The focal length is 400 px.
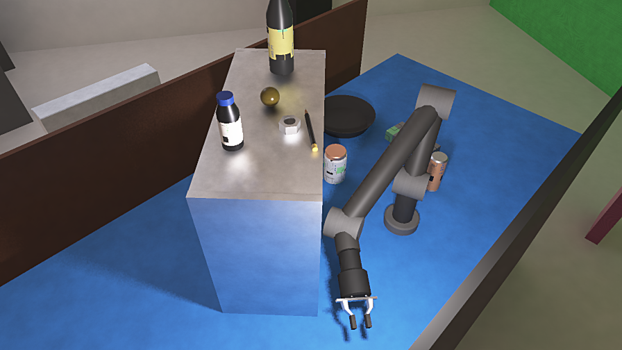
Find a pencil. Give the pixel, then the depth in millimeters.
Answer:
[310, 131], 812 millimeters

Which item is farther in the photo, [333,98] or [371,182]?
[333,98]

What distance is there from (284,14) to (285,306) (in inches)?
26.48

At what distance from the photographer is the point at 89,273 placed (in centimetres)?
108.5

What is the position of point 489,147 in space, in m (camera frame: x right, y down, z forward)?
(0.644, -0.099, 1.456)

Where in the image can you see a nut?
[289,124]

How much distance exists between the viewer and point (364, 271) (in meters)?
0.936

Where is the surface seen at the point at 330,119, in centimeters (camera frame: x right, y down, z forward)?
(7.4, -21.3, 155.7)

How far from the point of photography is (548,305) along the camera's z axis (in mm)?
1894

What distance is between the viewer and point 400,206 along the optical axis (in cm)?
112.6

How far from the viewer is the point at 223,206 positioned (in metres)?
0.713

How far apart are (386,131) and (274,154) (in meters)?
0.772

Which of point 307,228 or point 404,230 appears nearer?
point 307,228

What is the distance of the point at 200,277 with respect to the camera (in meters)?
1.079

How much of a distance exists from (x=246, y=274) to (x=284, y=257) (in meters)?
0.112

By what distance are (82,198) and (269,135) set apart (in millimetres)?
874

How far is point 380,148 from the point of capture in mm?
1449

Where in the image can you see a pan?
(347, 116)

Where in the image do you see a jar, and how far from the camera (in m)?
(334, 164), 1.250 m

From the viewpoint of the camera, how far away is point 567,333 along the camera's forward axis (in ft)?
5.903

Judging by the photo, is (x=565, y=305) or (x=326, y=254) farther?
(x=565, y=305)
